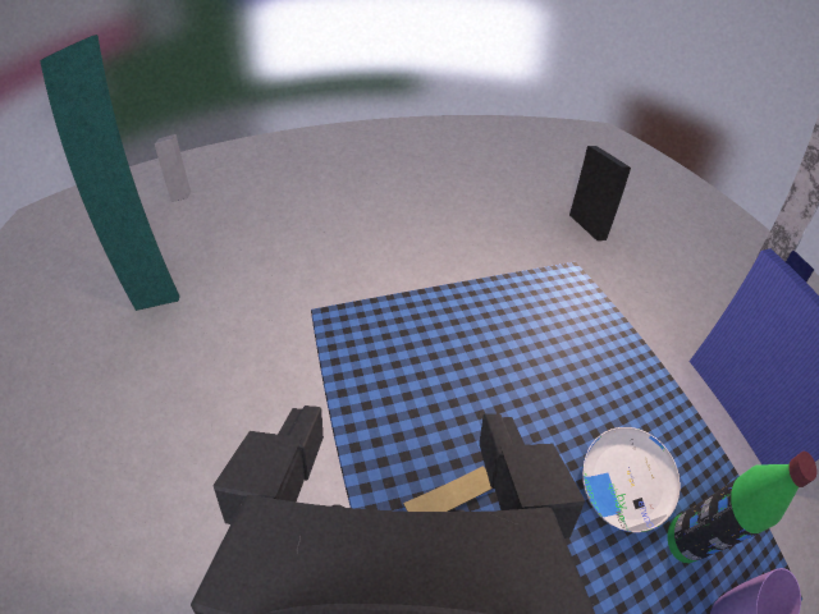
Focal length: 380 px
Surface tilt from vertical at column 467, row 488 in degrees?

90 degrees

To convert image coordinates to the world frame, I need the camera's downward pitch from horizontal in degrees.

44 degrees

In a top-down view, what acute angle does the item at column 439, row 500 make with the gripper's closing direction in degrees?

27 degrees

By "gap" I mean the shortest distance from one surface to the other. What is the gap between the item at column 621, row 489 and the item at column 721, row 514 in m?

0.011 metres

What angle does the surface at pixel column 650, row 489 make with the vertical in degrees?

90 degrees

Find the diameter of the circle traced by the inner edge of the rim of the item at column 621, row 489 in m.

0.140 metres

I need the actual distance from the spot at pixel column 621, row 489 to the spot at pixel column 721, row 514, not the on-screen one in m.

0.137 metres

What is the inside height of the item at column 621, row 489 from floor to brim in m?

0.012 metres

